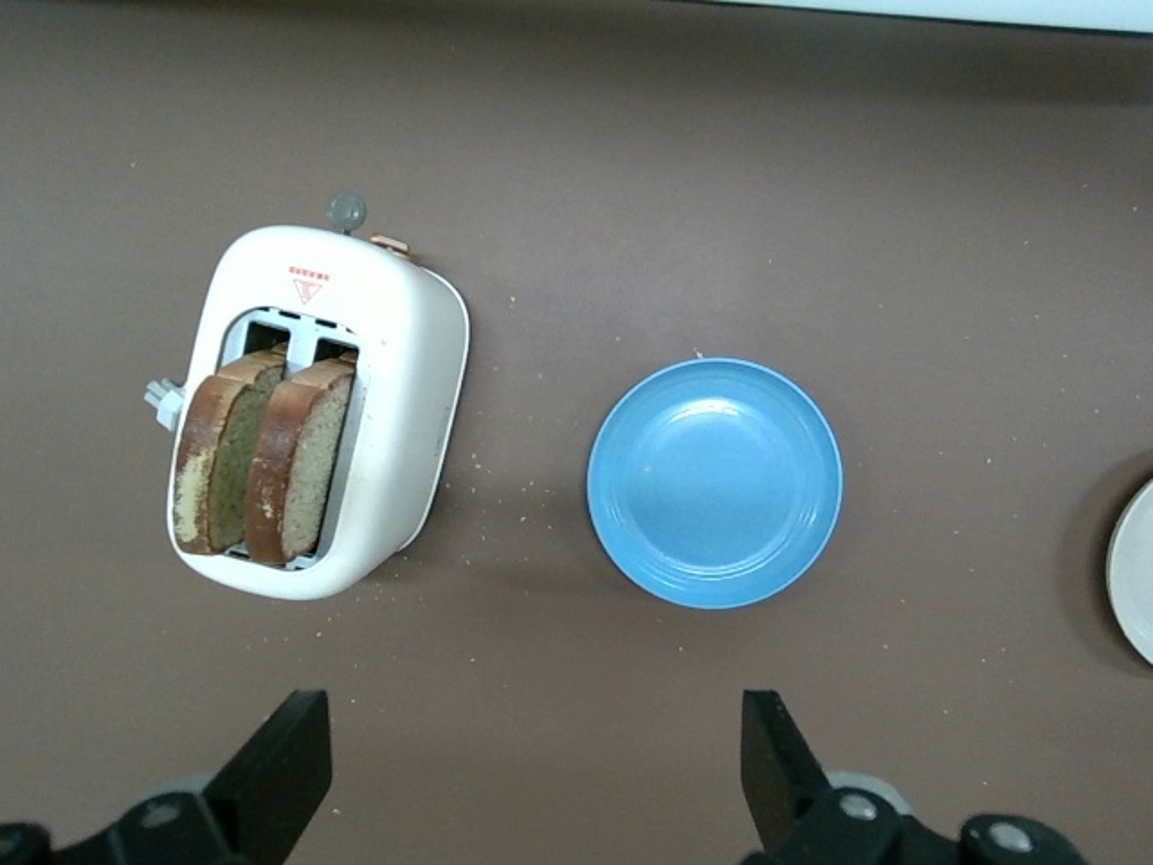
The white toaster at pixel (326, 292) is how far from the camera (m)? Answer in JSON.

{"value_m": 0.400}

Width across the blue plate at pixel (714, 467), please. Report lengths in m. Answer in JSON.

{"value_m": 0.198}

